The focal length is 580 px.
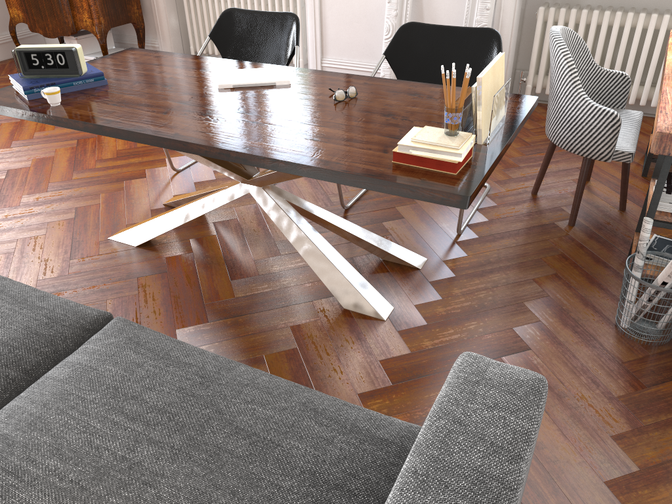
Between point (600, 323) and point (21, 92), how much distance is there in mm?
2648

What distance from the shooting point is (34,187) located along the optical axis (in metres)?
3.51

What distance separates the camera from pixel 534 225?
3.01m

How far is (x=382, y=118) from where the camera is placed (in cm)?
222

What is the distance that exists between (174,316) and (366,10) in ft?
10.8

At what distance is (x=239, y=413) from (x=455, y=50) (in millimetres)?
2336

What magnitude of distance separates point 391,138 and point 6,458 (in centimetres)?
148

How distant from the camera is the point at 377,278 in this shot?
264cm

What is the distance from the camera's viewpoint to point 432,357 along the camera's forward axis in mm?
2196

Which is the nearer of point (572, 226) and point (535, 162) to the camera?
point (572, 226)

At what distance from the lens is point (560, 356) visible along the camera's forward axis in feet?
7.18

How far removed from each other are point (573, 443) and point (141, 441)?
4.31 ft

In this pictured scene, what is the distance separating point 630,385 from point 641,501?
0.48 meters

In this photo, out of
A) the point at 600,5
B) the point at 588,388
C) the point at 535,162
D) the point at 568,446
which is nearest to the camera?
the point at 568,446

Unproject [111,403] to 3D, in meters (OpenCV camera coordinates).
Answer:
(-0.58, 0.36, 1.51)

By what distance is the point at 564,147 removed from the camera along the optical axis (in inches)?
112

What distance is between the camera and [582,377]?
2.10 meters

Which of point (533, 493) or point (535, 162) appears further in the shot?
point (535, 162)

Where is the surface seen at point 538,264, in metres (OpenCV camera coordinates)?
(0.94, 0.00, 2.71)

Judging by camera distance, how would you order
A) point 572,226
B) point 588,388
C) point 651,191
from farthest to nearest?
point 572,226, point 651,191, point 588,388

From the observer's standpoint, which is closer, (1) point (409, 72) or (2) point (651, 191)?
(2) point (651, 191)

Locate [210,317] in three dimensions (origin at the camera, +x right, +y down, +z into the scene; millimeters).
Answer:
(-522, 220, 2429)

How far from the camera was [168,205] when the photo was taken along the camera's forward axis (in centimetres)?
328
